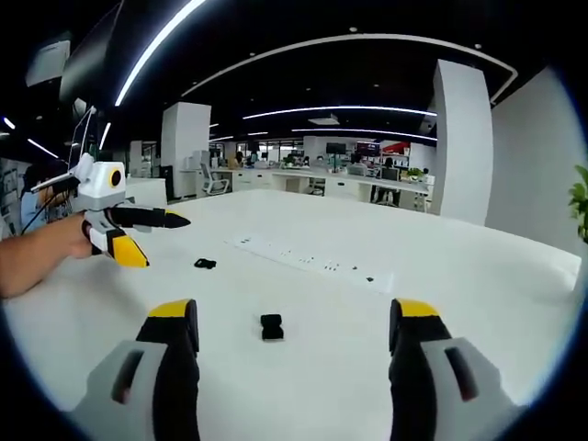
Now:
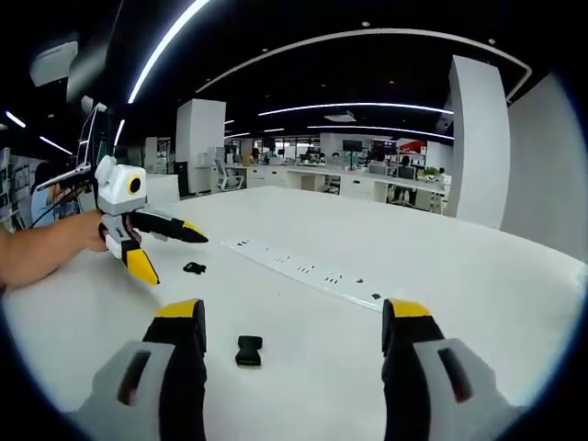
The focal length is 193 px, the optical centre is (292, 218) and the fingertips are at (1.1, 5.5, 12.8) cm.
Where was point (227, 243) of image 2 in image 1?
[231, 242]
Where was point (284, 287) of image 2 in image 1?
[290, 275]
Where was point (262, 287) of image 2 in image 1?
[271, 276]
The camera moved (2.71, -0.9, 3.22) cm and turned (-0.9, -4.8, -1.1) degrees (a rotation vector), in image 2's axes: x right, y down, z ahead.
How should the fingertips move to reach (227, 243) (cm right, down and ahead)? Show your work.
Same point in image 1: (231, 242)
Lens distortion: small
Corrected for the turn = (231, 242) rotated by (0.9, 4.8, 1.1) degrees = (248, 237)
Disparity in x = 248 - 227 = 21 px
Pixels from centre = 248 - 292 = -44 px
Depth = (focal length * move right - pixels from centre * move ahead) / disparity = (193 * 2.71 - (-44) * 3.22) / 21 = (523.03 - (-141.68)) / 21 = 664.71 / 21 = 31.7 cm
Right of the camera ≈ -11.2 cm
Down from the camera ≈ 4.4 cm
From the fingertips = (right, down, depth) - fingertips = (-11.2, 4.4, 31.7) - (1.1, 5.5, 12.8) = (-12.3, -1.1, 18.9) cm
Would the fingertips close on that exact spot? no
